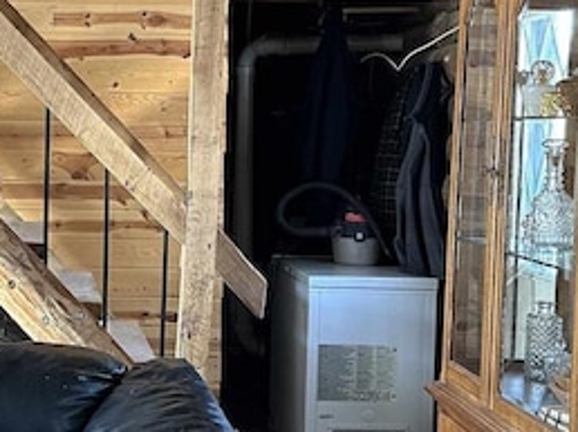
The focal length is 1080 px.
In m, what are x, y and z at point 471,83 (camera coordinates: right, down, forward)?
(0.50, -0.37, 3.09)

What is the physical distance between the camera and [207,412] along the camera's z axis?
2644mm

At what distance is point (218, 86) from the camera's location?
355cm

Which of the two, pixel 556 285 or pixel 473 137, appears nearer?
pixel 556 285

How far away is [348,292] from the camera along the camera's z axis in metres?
4.71

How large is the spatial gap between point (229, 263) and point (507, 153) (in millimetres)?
1213

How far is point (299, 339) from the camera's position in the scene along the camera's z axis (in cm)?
483

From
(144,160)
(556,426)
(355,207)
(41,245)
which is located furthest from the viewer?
(355,207)

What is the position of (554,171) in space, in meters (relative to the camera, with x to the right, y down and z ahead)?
(0.62, -0.11, 2.70)

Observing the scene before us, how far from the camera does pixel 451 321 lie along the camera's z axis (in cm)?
321

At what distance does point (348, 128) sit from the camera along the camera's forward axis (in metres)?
5.36

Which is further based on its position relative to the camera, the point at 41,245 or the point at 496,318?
the point at 41,245

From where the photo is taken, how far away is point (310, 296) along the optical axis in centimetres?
470

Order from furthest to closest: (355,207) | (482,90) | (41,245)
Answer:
(355,207) → (41,245) → (482,90)

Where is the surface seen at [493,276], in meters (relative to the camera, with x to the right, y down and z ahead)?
(0.52, 0.15, 2.88)

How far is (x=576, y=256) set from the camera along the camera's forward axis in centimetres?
243

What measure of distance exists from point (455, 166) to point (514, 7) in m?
0.57

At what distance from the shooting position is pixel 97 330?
362cm

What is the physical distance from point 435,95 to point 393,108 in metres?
0.42

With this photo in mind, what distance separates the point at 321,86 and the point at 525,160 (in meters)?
2.58

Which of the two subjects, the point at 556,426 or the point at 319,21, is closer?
the point at 556,426

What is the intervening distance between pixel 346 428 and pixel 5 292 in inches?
72.6

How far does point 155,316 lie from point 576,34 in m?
3.04
